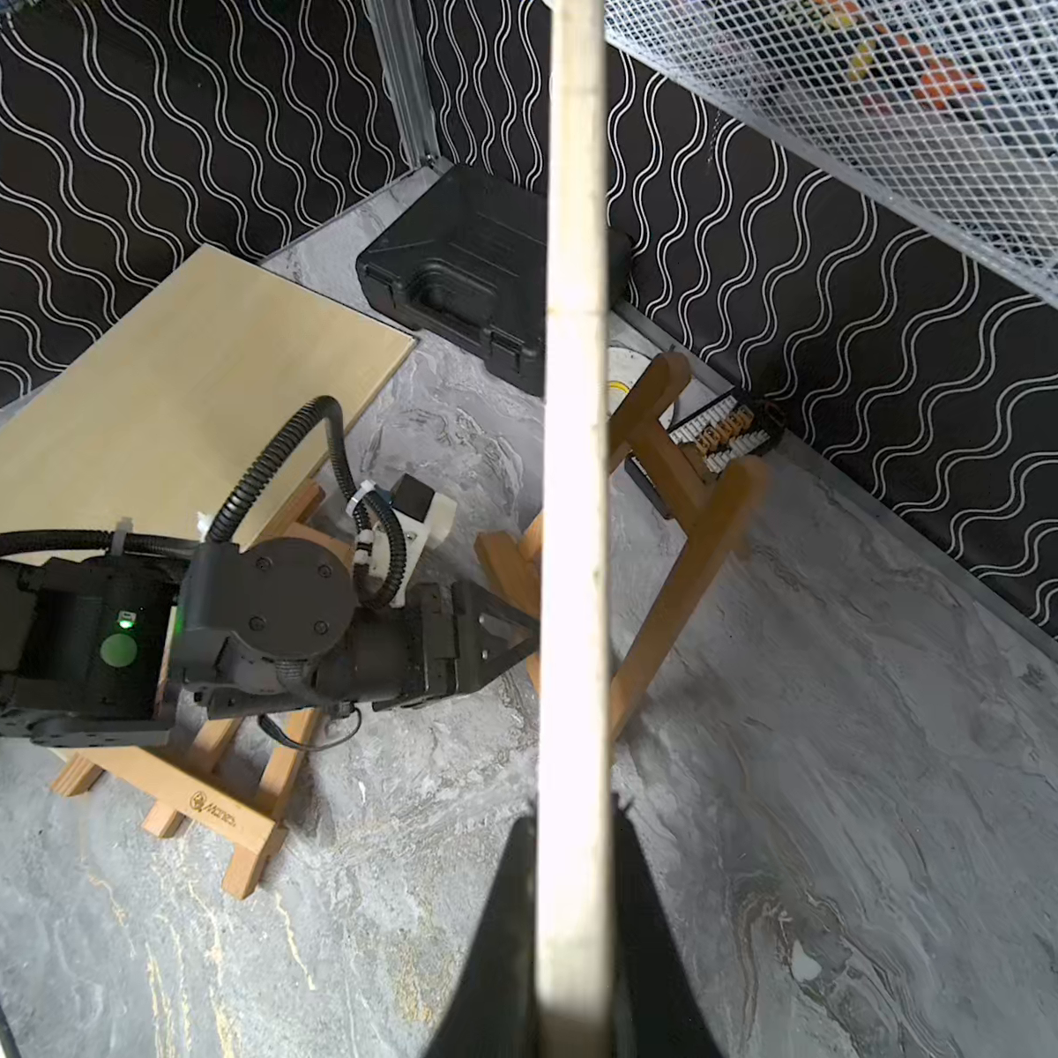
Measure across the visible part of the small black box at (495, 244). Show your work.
Actual size ≈ 18.1 cm
Edge pixels: (444, 336), (525, 191)
Apparent size = √((525 - 444)² + (336 - 191)²) = 166 px
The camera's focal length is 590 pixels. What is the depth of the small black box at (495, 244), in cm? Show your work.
Distance = focal length · actual size / apparent size = 590 · 18.1 / 166 = 64.3 cm
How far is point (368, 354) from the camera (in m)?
0.62
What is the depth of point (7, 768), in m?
0.44
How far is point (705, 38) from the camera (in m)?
0.32
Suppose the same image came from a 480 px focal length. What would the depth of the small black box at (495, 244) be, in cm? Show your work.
Distance = focal length · actual size / apparent size = 480 · 18.1 / 166 = 52.3 cm
